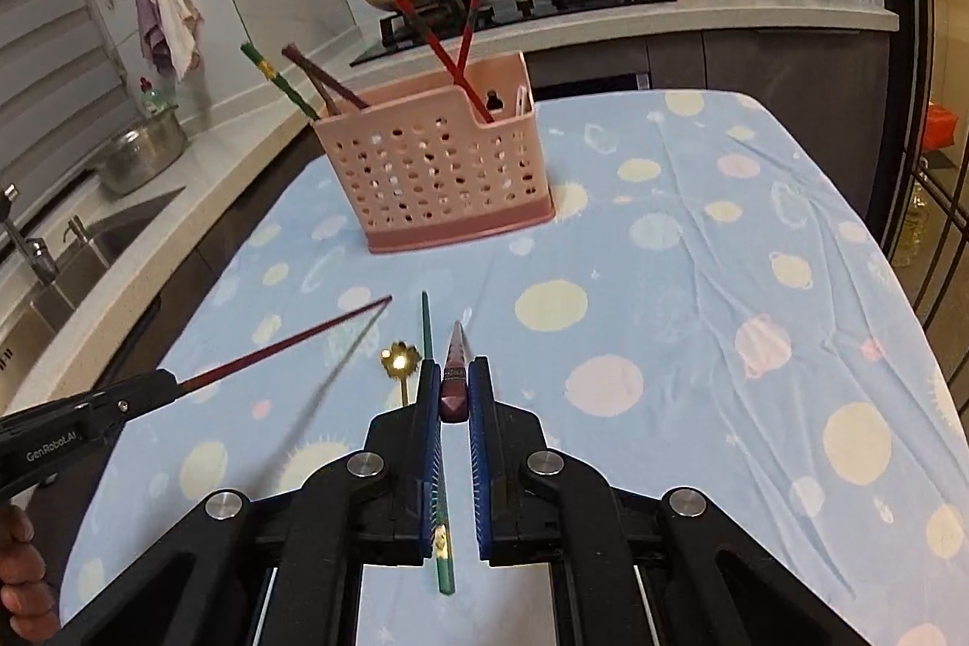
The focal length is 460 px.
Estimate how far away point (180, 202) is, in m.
0.619
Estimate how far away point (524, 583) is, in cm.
18.7
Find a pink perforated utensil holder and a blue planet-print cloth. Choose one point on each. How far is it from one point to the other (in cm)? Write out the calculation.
Pink perforated utensil holder: pixel (426, 177), depth ≈ 38.7 cm
Blue planet-print cloth: pixel (705, 324), depth ≈ 27.3 cm
Offset across the image ≈ 22.3 cm
Depth offset = 38.7 − 27.3 = 11.4 cm
Straight-line distance = √(offset across the image² + depth offset²) = √(22.3² + 11.4²) = 25.0 cm
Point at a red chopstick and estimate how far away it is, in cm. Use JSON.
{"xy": [406, 7], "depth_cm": 28.6}
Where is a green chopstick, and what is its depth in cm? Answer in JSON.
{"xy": [291, 93], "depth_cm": 33.8}
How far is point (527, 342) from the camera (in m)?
0.311
